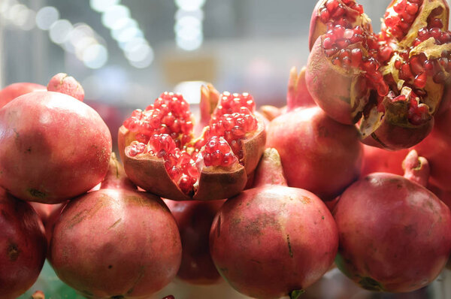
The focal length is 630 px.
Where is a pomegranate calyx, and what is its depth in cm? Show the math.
Pixel: (270, 170)
Edges: (268, 184), (272, 148)
Span in the image = √((272 - 268)² + (184 - 148)²) = 36 px
Physical span ≈ 2.7 cm
Distance from the camera = focal length · physical span / span in the image = 630 · 2.7 / 36 = 47.2 cm
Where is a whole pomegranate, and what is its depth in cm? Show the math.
Pixel: (189, 155)
Edges: (121, 154), (264, 139)
Span in the image = √((264 - 121)² + (154 - 139)²) = 144 px
Physical span ≈ 10.1 cm
Distance from the camera = focal length · physical span / span in the image = 630 · 10.1 / 144 = 44.2 cm
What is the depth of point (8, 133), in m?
0.406
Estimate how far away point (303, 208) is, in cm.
42.1
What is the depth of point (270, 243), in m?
0.410
